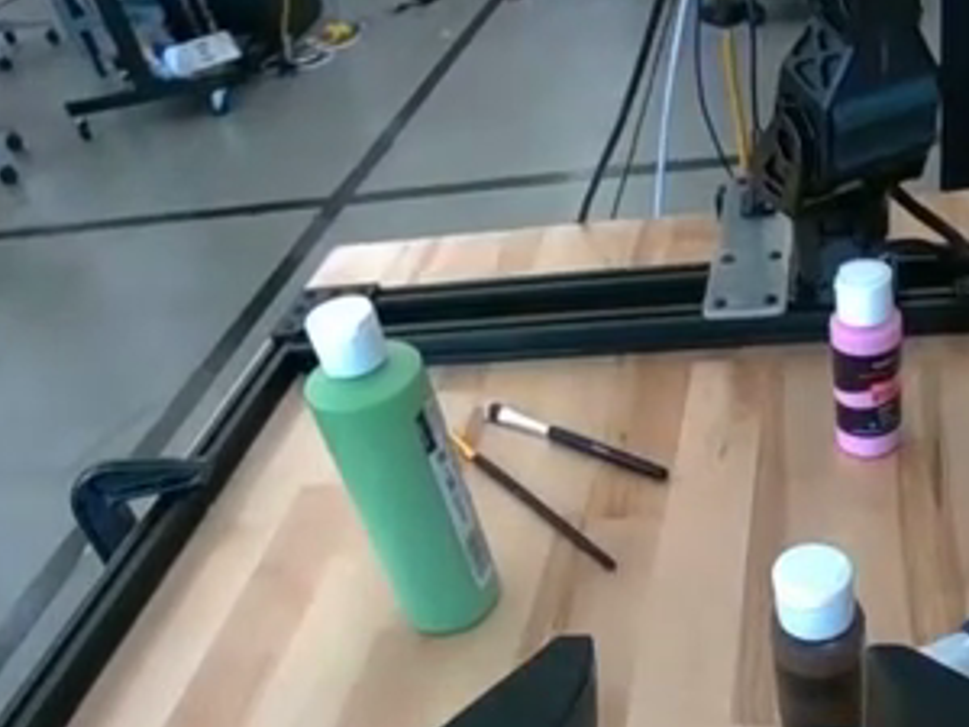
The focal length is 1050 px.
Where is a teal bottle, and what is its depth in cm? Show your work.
Pixel: (373, 399)
Endpoints: (343, 484), (447, 446)
Span in pixels = √((447 − 343)² + (484 − 446)²) = 111 px
True span ≈ 4.6 cm
Distance = focal length × true span ÷ span in pixels = 1050 × 4.6 ÷ 111 = 43.5 cm
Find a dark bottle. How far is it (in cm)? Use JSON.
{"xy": [815, 615], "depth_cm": 35.0}
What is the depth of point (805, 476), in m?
0.54
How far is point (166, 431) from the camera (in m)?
2.21
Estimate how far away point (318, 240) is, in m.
2.78
